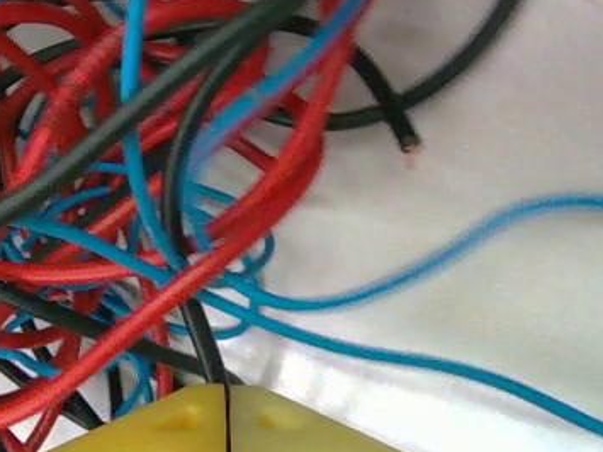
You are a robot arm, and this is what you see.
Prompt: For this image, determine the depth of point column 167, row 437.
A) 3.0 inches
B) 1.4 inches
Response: A

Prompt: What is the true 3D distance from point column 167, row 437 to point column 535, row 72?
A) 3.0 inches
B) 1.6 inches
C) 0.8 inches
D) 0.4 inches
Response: A

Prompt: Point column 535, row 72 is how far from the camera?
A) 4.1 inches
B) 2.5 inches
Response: A

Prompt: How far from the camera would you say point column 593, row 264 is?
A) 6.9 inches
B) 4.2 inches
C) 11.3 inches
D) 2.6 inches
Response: B

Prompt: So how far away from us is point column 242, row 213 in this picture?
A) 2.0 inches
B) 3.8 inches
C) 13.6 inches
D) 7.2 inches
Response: B

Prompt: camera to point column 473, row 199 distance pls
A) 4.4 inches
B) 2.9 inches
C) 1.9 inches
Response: A

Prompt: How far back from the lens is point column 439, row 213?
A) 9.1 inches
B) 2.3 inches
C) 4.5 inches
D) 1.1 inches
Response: C

